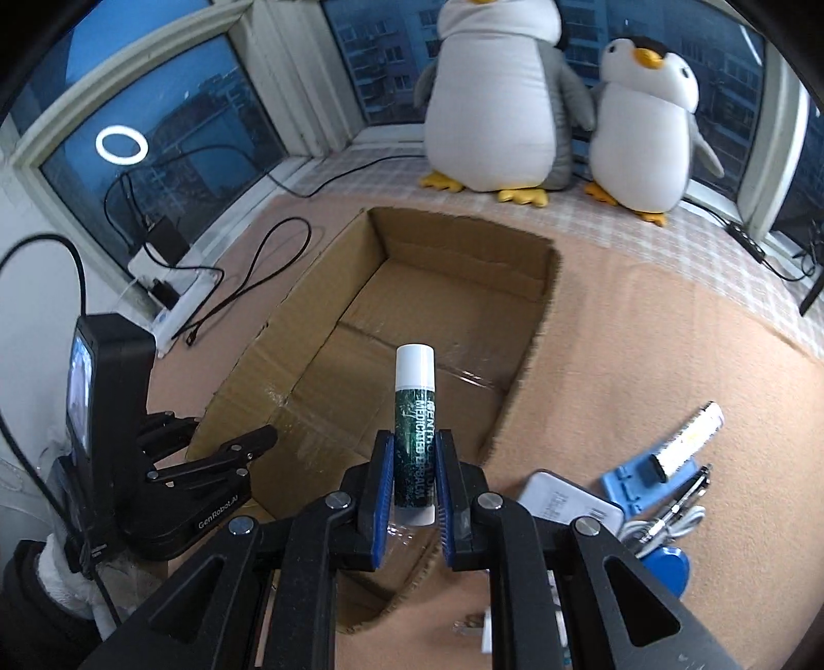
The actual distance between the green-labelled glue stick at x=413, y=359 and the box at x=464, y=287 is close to 152 mm.
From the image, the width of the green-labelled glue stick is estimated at 15 mm.
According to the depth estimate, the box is 261 mm from the camera.
